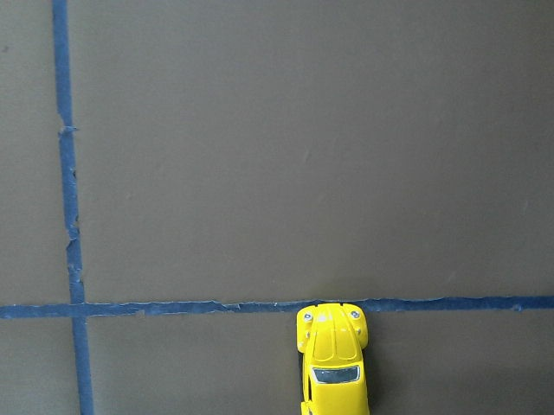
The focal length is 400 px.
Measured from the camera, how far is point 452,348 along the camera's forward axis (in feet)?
0.943

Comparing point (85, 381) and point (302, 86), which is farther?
point (85, 381)

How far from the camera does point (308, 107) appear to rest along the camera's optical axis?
271mm

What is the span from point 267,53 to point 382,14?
0.261 ft

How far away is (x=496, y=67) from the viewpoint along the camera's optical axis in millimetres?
268

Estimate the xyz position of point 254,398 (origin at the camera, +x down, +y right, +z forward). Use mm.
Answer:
(137, -17, 292)

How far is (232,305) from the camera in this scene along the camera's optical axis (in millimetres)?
285

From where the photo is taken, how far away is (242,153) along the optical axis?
27.4 centimetres

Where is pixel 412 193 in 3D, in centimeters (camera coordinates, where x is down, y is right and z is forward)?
(-1.1, 9.3, 27.7)

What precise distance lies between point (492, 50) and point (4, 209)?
34.9 centimetres

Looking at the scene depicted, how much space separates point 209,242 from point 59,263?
106 mm

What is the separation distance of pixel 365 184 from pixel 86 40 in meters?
0.211

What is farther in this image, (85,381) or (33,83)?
(85,381)

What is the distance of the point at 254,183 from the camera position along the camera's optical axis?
0.276 m

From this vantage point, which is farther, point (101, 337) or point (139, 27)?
point (101, 337)

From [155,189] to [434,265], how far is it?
0.201m

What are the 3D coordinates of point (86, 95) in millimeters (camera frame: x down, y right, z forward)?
(-77, -128, 270)

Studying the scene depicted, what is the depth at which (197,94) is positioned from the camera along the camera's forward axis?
0.887ft

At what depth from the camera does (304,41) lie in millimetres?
267

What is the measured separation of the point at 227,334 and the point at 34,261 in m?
0.145

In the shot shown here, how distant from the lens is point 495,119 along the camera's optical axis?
272 mm
